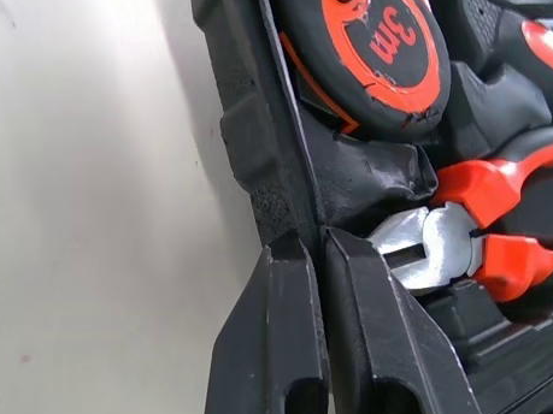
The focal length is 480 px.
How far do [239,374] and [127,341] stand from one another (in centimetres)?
5.2

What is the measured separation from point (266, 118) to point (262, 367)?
0.176 ft

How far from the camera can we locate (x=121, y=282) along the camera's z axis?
10.9 cm

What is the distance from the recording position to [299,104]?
0.358 ft

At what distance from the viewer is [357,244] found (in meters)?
0.090

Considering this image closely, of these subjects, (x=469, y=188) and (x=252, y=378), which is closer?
(x=252, y=378)

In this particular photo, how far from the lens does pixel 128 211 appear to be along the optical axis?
4.55 inches

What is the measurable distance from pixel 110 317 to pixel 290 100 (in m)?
0.062

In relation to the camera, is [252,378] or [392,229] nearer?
[252,378]

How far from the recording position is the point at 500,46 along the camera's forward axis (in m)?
0.144

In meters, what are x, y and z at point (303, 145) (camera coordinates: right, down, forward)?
(0.005, -0.013, 0.097)

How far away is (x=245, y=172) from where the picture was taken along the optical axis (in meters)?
0.107

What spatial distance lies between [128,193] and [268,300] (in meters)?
0.060

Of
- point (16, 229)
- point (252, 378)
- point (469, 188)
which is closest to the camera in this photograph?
point (252, 378)

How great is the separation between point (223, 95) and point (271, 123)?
21mm

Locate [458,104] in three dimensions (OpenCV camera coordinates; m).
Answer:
(0.049, -0.028, 0.130)

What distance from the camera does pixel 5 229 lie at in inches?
4.01

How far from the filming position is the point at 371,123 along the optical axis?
0.111 metres

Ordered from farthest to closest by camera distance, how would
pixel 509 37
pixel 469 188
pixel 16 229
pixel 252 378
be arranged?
pixel 509 37 → pixel 469 188 → pixel 16 229 → pixel 252 378

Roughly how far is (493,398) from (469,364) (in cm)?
1.1

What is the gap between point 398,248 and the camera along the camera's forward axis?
111 millimetres

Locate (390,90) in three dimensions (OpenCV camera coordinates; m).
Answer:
(0.027, -0.027, 0.112)
